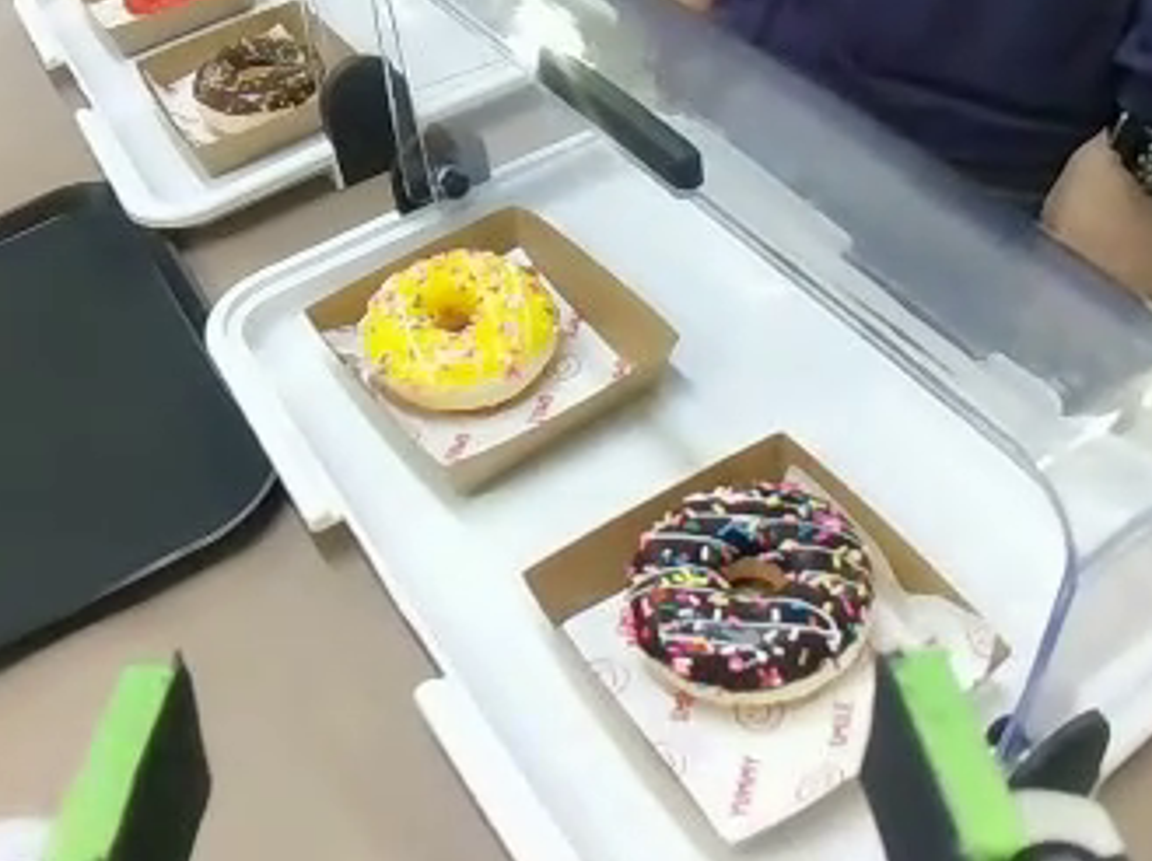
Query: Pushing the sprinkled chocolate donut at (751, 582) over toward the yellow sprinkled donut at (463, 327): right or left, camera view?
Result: left
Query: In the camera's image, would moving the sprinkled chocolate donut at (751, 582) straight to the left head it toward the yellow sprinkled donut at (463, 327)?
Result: yes
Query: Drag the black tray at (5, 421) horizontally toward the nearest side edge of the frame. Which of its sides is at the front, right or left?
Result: left
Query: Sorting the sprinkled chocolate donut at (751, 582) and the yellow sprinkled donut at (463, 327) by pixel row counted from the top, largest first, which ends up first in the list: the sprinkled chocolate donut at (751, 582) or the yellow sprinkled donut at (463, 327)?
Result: the sprinkled chocolate donut
